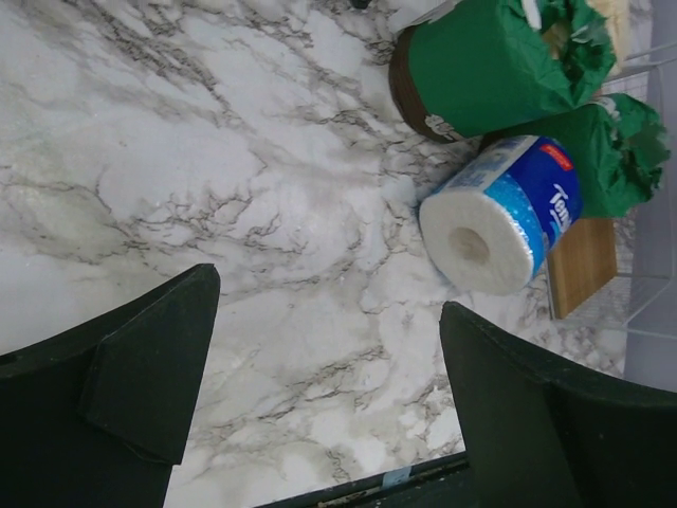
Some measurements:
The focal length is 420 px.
Is the marble the wrong answer to 'which is more to the right in this image, the marble or the specked roll?' -> yes
If you push the marble sideways from its left side, as seen from the camera, does it move toward the gripper or away from the gripper? -> toward the gripper
When packing items in order from the camera's right side to its left side, would the gripper be packed before the specked roll? -> no
